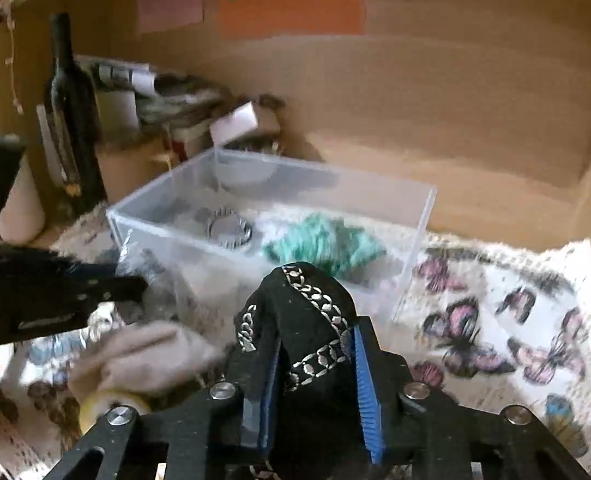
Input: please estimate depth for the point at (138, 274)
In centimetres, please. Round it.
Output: Approx. 22 centimetres.
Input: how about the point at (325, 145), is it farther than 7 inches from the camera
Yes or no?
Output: Yes.
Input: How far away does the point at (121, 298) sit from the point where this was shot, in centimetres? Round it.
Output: Approx. 21 centimetres.
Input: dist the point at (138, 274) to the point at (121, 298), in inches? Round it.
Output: Approx. 1 inch.
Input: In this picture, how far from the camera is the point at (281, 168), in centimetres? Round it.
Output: Approx. 35 centimetres.
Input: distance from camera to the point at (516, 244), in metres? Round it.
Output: Approx. 0.40 metres.
